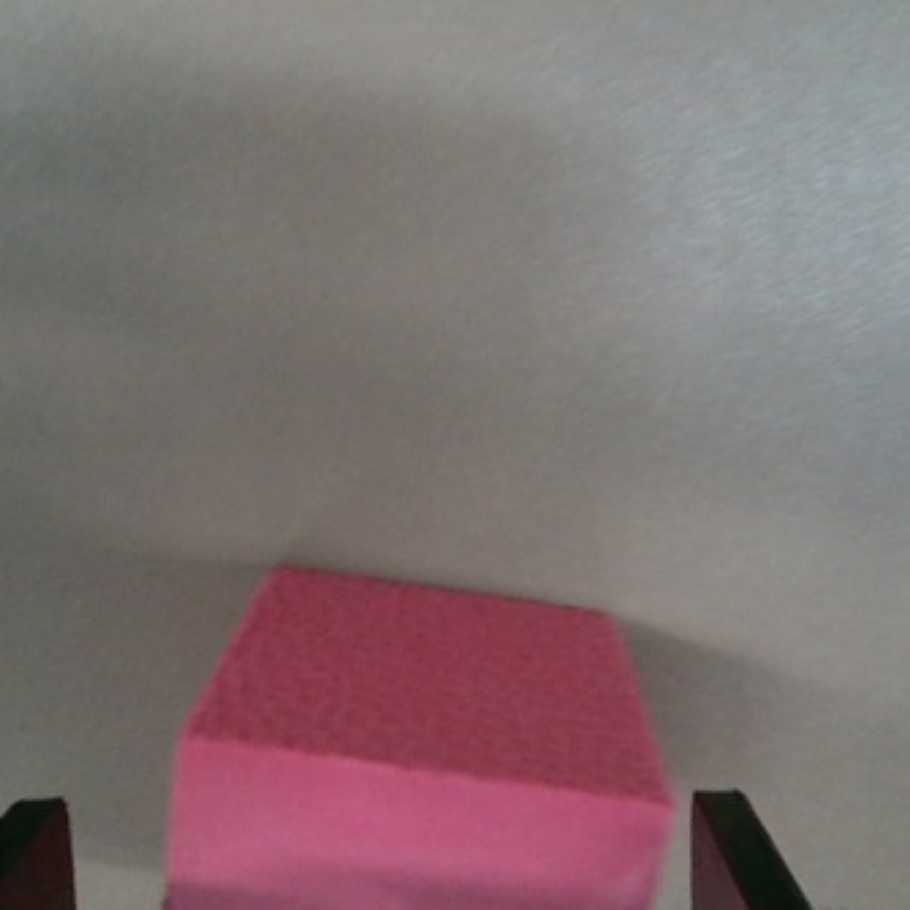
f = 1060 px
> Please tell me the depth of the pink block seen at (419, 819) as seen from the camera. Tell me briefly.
12.5 cm, roughly.
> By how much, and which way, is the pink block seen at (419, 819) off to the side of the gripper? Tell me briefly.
From here, 0.7 cm to the right.
